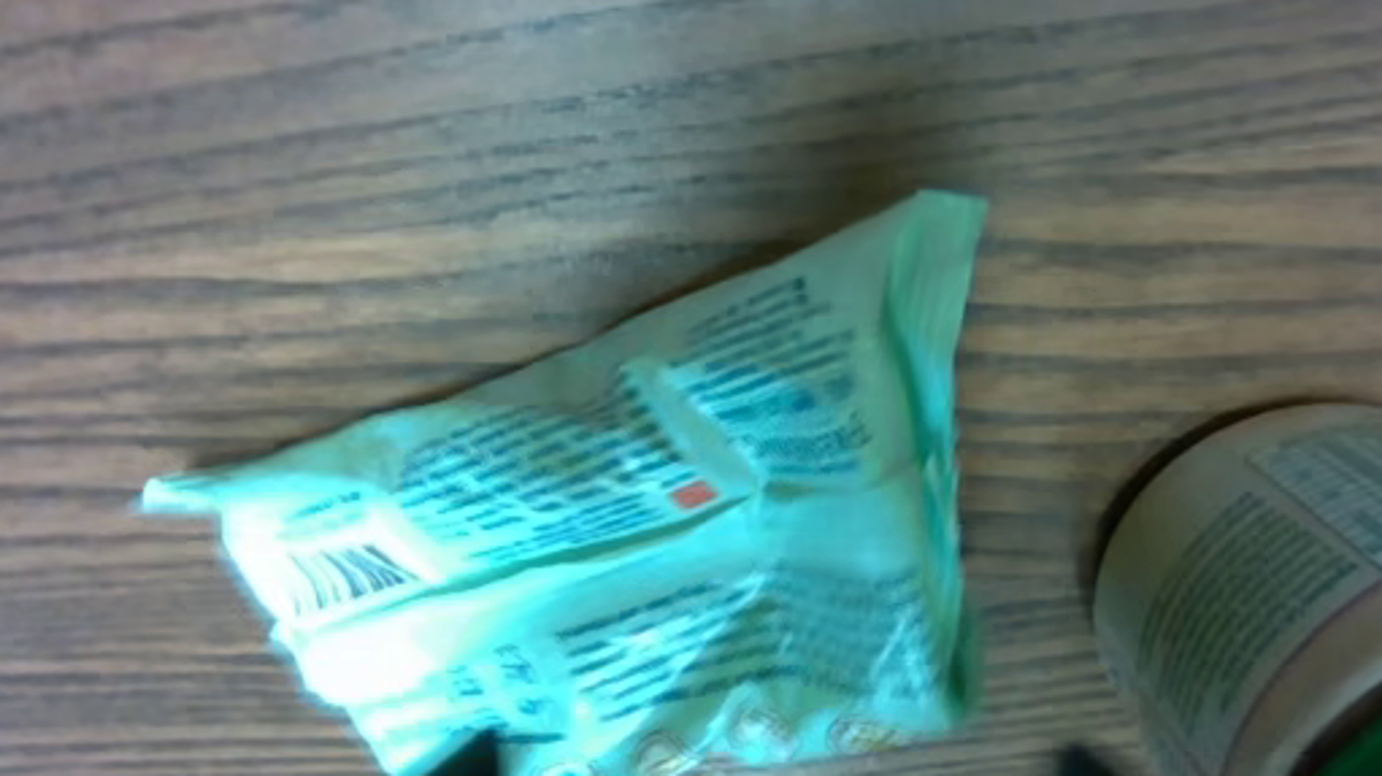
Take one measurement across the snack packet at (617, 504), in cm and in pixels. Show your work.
Actual size ≈ 6.4 cm
Edge pixels: (561, 353), (711, 753)
Size in pixels = √((711 - 561)² + (753 - 353)²) = 427 px
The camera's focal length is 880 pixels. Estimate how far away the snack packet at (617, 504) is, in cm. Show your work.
Depth = focal length · actual size / size in pixels = 880 · 6.4 / 427 = 13.2 cm
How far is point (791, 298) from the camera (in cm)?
10.8
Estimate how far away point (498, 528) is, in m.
0.122
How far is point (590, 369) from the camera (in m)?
0.123
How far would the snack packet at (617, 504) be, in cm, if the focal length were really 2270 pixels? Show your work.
Depth = focal length · actual size / size in pixels = 2270 · 6.4 / 427 = 34.0 cm
